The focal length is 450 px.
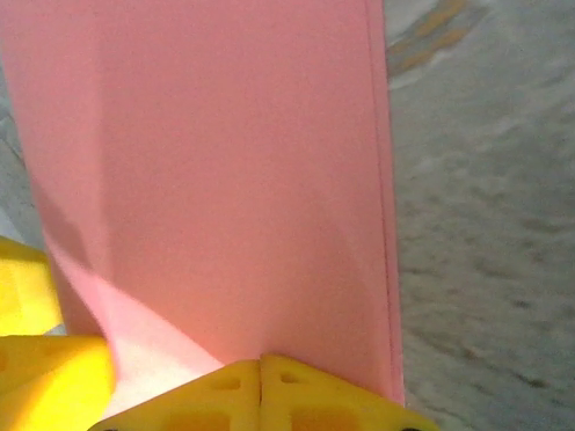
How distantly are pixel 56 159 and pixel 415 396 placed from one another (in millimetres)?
114

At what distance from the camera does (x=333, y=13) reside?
0.065 meters

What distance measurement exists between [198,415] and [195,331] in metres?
0.034

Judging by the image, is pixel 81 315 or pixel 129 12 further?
pixel 81 315

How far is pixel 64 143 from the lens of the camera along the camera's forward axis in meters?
0.123

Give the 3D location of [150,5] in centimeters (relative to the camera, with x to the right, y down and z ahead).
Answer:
(-2.7, -4.1, 8.7)

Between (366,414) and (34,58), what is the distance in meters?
0.124

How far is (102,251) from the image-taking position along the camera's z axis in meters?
0.123

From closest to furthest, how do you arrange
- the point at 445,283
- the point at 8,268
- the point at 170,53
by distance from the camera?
the point at 445,283 < the point at 170,53 < the point at 8,268

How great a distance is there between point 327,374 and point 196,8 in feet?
0.230

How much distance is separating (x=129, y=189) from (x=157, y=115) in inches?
0.89

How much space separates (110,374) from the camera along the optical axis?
110 millimetres

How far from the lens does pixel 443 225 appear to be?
0.063m

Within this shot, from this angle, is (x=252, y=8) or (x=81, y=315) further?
(x=81, y=315)

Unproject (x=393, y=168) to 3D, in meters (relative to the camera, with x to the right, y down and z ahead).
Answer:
(0.015, -0.007, 0.065)

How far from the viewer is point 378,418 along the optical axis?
0.067 m

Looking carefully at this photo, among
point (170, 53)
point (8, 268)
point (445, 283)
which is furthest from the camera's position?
point (8, 268)

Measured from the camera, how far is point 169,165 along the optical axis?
9.5cm

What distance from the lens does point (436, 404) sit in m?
0.072

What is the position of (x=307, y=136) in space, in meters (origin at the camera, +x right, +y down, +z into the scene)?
(0.003, -0.013, 0.072)

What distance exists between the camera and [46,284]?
0.465 feet

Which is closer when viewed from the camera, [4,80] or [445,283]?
[445,283]

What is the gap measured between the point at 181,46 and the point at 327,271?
1.96 inches
